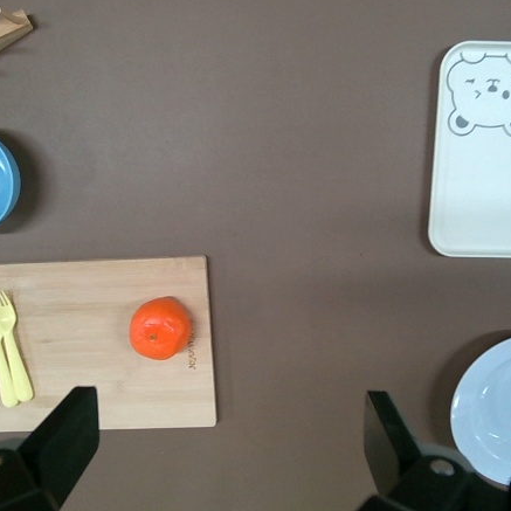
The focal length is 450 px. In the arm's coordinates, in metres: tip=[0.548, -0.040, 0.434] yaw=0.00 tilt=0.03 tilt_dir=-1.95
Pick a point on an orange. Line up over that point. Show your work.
Orange: pixel (159, 324)
Spot straight below the gripper: (257, 253)
Error right in the image ≈ -0.117 m
Error up in the image ≈ -0.075 m
Image right, in the arm's axes = (cos(yaw), sin(yaw)) = (cos(0.00), sin(0.00)) = (1.000, 0.000)
Image up, in the arm's axes = (-sin(yaw), cos(yaw)) = (0.000, 1.000)
Move = error right * image right + error up * image up = -0.117 * (1.000, 0.000) + (-0.075) * (0.000, 1.000) = (-0.117, -0.075) m
Goal = tip + move = (0.548, -0.040) + (-0.117, -0.075) = (0.431, -0.115) m
Length of the move = sqrt((-0.117)^2 + (-0.075)^2) = 0.139 m
Lined up before the move (within 0.02 m)? 0.139 >= 0.02, so no
